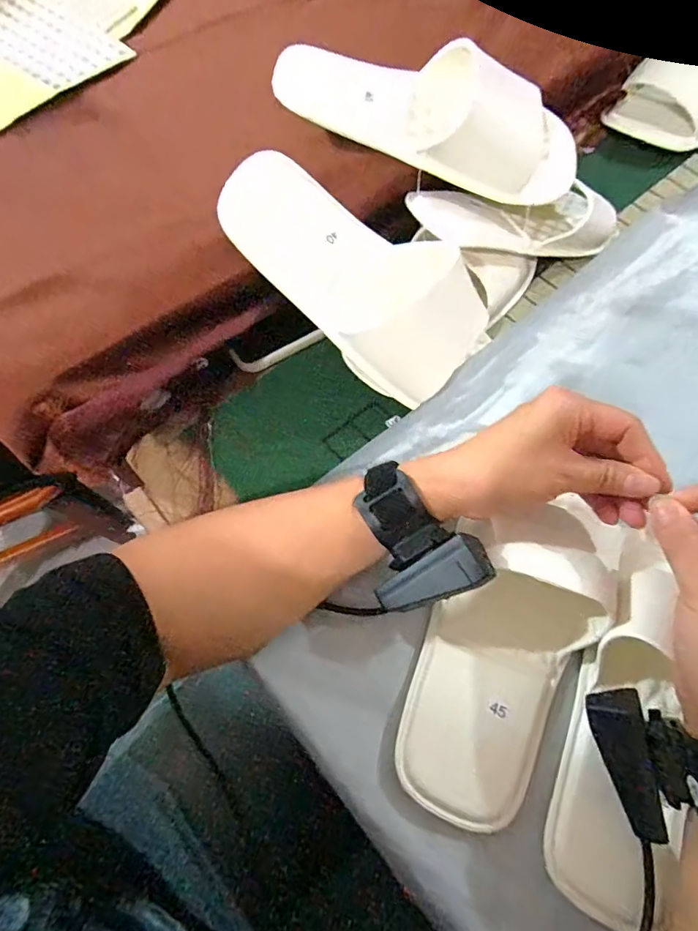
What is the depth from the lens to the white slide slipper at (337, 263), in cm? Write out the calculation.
Opposite edges: (251, 155), (462, 364)
Real span across the line of sight ≈ 21.6 cm
Span in the image = sqrt((462 - 251)^2 + (364 - 155)^2) = 297 px
Focal length ≈ 490 px
Distance = focal length * real span / span in the image = 490 * 21.6 / 297 = 35.6 cm
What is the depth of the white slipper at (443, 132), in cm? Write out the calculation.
Opposite edges: (283, 50), (576, 177)
Real span across the line of sight ≈ 24.8 cm
Span in the image = sqrt((576 - 283)^2 + (177 - 50)^2) = 319 px
Distance = focal length * real span / span in the image = 490 * 24.8 / 319 = 38.1 cm
